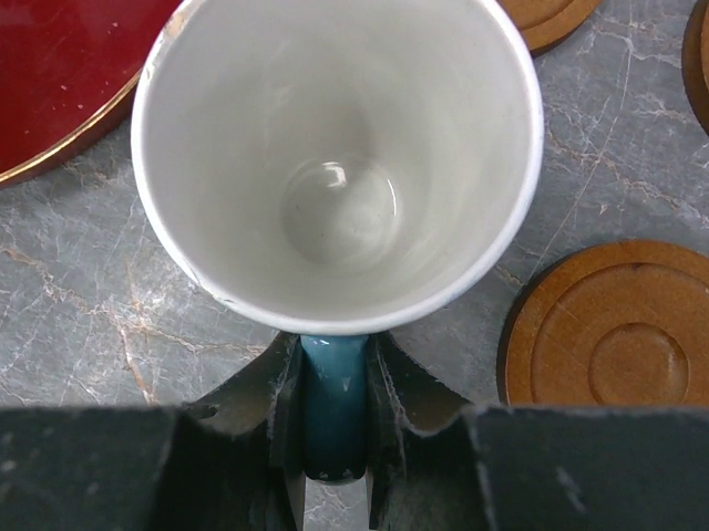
Q1. Q: distance between the brown coasters at (638, 339) and the blue handle at (335, 404)?
A1. That's roughly 14.8 cm.

Q2. The brown coasters at (638, 339) or the blue handle at (335, 404), farther from camera?
A2. It would be the brown coasters.

Q3. Can you tell how far the point at (75, 496) is from the camera?
A3. Looks like 3.0 cm.

